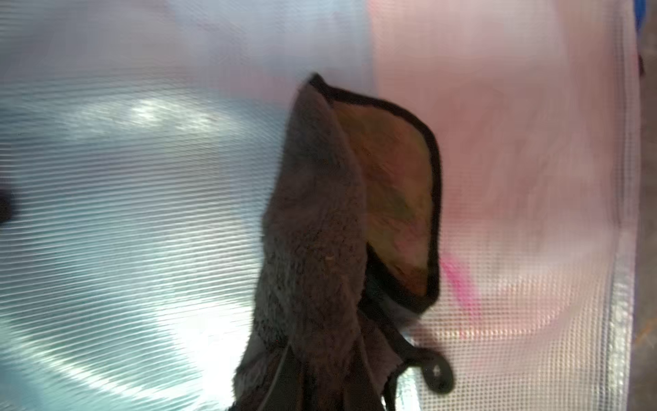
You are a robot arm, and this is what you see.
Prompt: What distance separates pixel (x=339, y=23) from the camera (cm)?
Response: Pixel (x=339, y=23) sits about 14.0 cm away.

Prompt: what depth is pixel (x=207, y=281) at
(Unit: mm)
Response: Pixel (x=207, y=281) sits about 133 mm away.

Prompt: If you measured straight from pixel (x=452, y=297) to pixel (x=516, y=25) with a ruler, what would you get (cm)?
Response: About 17.5 cm apart.

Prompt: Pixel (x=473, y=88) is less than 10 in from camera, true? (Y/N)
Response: Y

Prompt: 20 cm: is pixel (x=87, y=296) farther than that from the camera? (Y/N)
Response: N

